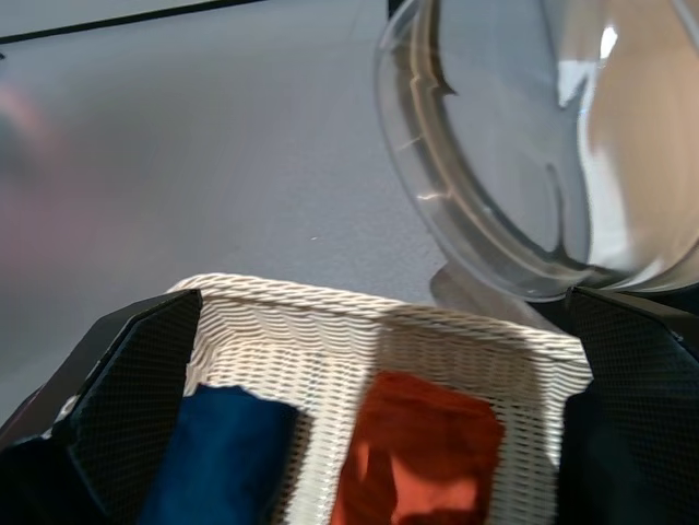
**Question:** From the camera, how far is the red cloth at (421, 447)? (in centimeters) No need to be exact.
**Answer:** 25 cm.

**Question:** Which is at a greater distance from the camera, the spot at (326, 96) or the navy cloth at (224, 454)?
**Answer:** The spot at (326, 96).

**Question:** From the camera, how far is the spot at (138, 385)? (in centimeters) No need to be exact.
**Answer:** 8 cm.

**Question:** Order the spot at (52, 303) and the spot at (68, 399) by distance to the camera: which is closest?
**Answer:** The spot at (68, 399).

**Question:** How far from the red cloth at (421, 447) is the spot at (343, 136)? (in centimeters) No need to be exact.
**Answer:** 86 cm.

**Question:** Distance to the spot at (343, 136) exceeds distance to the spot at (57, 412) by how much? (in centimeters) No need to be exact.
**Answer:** 95 cm.

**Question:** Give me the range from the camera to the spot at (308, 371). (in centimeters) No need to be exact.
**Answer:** 30 cm.

